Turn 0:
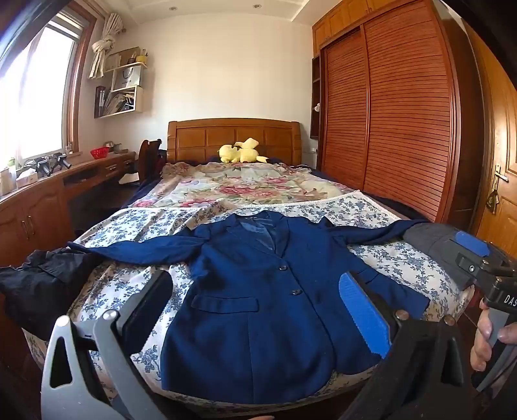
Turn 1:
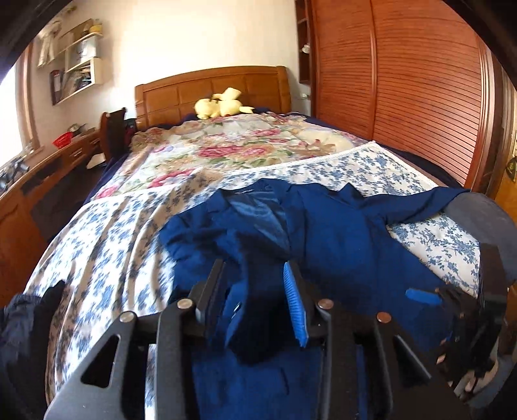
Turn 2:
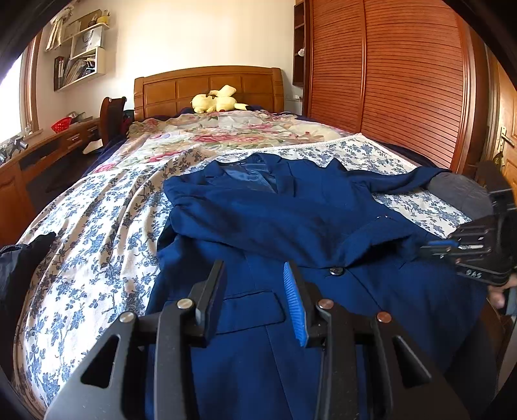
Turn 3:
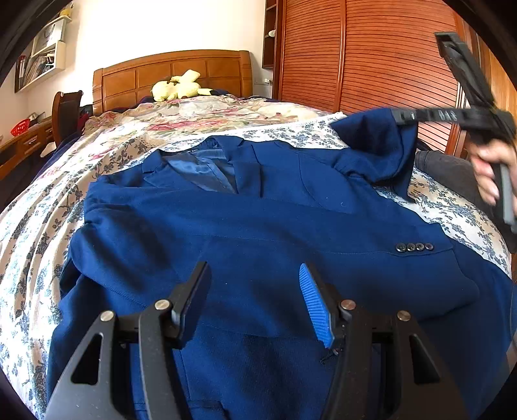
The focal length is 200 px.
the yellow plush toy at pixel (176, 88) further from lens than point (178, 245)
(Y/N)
Y
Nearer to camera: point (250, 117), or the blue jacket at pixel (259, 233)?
Of point (250, 117) and the blue jacket at pixel (259, 233), nearest the camera position is the blue jacket at pixel (259, 233).
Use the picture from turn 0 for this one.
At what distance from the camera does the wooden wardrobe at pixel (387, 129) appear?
Relative to the camera, the wooden wardrobe at pixel (387, 129) sits at a depth of 0.95 m.
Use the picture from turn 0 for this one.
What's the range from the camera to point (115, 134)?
The distance between the lens and point (115, 134) is 1.76 m.
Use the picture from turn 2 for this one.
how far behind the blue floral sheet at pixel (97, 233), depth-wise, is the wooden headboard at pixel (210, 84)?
From the viewpoint, the wooden headboard at pixel (210, 84) is farther than the blue floral sheet at pixel (97, 233) by approximately 1.21 m.
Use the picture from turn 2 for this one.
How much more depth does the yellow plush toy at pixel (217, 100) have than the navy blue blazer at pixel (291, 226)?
Seen from the camera, the yellow plush toy at pixel (217, 100) lies further off than the navy blue blazer at pixel (291, 226) by about 1.15 m.
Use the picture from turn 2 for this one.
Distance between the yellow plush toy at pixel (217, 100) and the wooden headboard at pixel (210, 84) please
The estimated distance from the wooden headboard at pixel (210, 84) to the yellow plush toy at pixel (217, 100) is 0.26 m.
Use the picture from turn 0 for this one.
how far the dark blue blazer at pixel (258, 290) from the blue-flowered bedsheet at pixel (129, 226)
distance from the dark blue blazer at pixel (258, 290) to the blue-flowered bedsheet at pixel (129, 226) is roughly 0.62 m
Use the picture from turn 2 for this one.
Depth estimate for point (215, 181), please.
The camera's distance to point (215, 181) comes out to 0.50 m.
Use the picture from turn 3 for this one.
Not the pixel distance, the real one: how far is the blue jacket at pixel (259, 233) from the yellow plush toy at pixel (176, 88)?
The actual distance between the blue jacket at pixel (259, 233) and the yellow plush toy at pixel (176, 88) is close to 1.53 m.
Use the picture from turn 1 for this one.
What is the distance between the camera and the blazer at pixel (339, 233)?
The camera is separated from the blazer at pixel (339, 233) by 0.40 m.
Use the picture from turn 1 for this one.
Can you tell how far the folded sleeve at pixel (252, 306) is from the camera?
In camera coordinates, the folded sleeve at pixel (252, 306) has a depth of 0.18 m.
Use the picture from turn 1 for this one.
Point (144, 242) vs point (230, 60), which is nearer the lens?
Of point (144, 242) and point (230, 60), the one in front from the camera's view is point (144, 242).
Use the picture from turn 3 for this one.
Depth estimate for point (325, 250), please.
The estimated depth of point (325, 250) from the camera is 0.19 m.
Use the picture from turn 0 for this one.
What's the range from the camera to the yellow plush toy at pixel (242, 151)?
In camera coordinates, the yellow plush toy at pixel (242, 151) has a depth of 1.88 m.
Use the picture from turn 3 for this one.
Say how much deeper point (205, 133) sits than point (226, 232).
From the viewpoint, point (205, 133) is farther than point (226, 232) by approximately 0.40 m.
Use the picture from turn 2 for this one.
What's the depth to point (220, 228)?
The camera's distance to point (220, 228) comes out to 0.31 m.
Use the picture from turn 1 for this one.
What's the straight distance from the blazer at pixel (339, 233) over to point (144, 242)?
Between the blazer at pixel (339, 233) and point (144, 242), the distance is 0.44 m.
